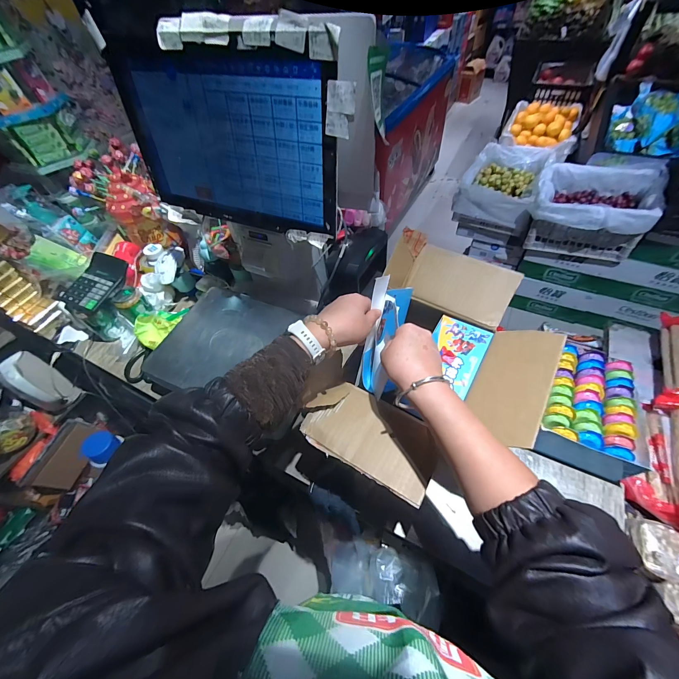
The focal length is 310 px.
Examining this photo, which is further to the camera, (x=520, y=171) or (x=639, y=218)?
(x=520, y=171)

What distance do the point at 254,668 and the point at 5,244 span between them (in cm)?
118.4

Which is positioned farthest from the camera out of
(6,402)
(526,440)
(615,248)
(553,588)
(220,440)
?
(615,248)

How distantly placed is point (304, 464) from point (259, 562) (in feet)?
3.04

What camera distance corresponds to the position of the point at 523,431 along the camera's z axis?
14.68 inches

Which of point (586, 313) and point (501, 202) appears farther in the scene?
point (586, 313)

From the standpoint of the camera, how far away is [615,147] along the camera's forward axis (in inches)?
52.34

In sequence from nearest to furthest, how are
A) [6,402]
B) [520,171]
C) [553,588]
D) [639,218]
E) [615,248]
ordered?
[553,588], [6,402], [639,218], [615,248], [520,171]

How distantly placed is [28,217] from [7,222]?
308mm

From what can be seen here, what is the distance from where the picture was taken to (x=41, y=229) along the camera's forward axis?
80.4 centimetres

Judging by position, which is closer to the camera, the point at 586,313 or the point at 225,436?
the point at 225,436

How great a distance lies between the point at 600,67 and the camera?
1590mm

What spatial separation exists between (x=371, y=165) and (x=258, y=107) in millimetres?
210

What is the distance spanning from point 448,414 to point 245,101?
48.1 cm

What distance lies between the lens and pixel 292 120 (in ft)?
1.32

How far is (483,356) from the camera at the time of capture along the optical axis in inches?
19.76

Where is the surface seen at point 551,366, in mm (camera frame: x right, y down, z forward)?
(289, 36, 418)

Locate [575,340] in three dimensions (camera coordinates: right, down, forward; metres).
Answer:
(0.638, 0.004, 0.828)

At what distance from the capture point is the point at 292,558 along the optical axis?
1.19 m

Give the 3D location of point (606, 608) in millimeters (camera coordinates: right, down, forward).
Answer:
(190, 192, 218)

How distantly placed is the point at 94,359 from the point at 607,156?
208.8 cm

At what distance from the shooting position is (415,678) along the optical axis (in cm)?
18.8

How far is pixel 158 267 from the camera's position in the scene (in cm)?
79.5
